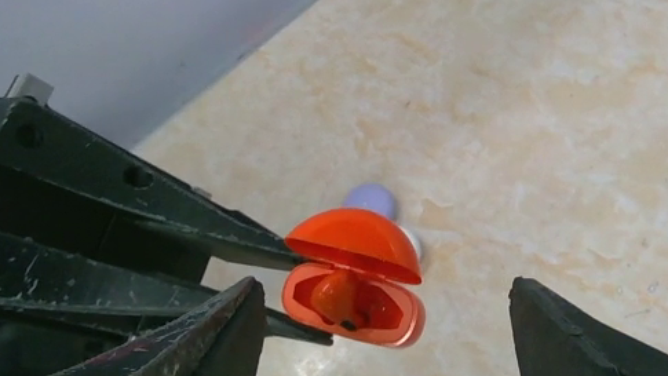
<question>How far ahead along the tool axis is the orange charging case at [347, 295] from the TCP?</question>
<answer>0.011 metres.</answer>
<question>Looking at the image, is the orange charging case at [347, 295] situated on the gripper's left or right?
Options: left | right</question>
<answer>left</answer>
